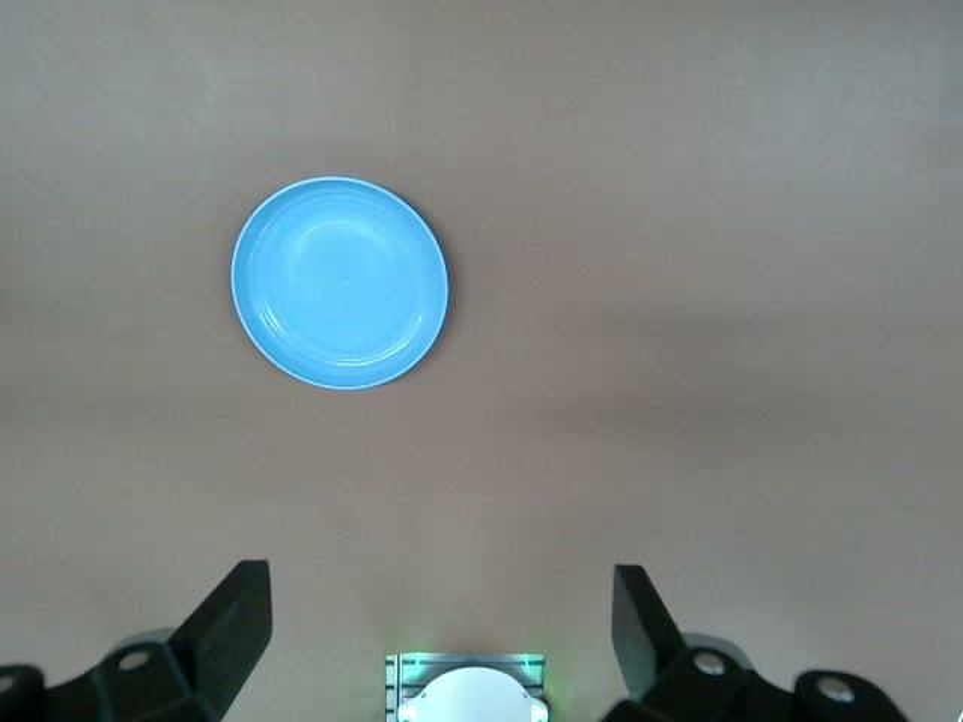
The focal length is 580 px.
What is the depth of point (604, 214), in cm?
55.1
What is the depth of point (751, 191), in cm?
55.0
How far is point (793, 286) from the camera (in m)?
0.58
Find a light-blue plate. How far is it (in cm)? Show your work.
Pixel: (339, 279)
Endpoints: (232, 283), (447, 283)
Span in pixels = 447 − 232 = 215 px
Real span ≈ 19.9 cm
Distance from the camera = focal length × real span / span in pixels = 580 × 19.9 / 215 = 53.7 cm
